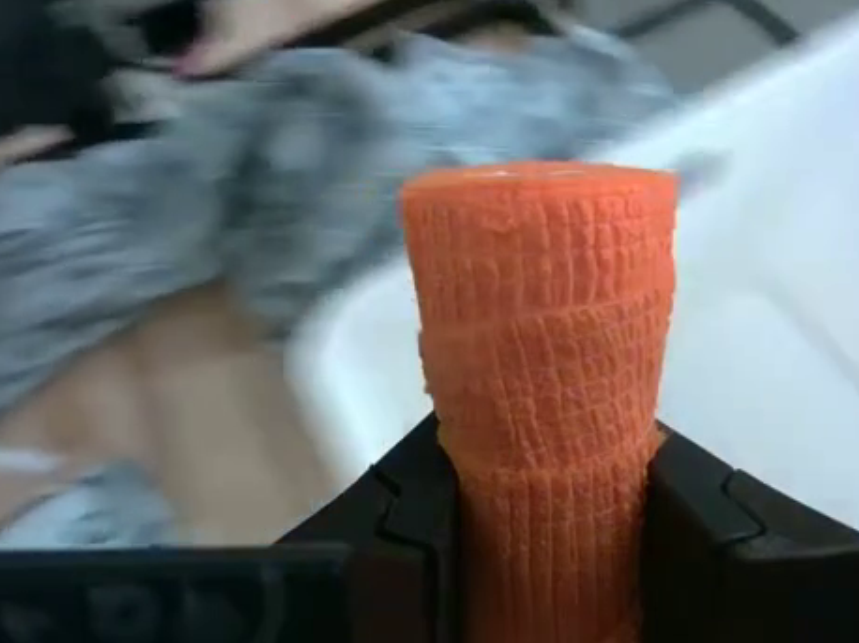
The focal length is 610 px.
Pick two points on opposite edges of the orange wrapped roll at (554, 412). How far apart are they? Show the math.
Actual size ≈ 2.9 cm
Opposite edges: (436, 412), (655, 412)
Size in pixels = 655 - 436 = 219 px
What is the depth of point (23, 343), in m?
0.415
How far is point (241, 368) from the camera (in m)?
0.431
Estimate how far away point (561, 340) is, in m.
0.072
